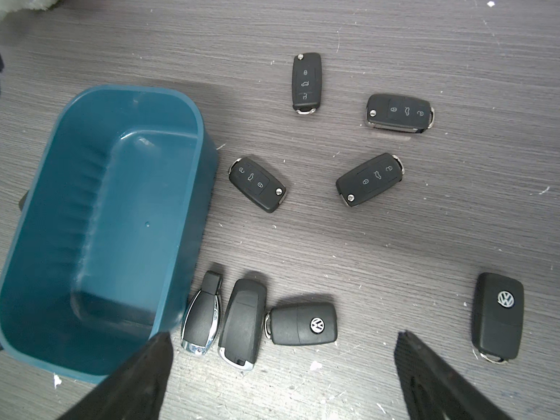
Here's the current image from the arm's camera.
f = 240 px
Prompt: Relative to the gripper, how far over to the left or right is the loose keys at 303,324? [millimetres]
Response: Right: 9 mm

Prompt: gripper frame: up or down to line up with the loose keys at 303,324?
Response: Down

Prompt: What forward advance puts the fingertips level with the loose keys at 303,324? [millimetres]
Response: 94 mm

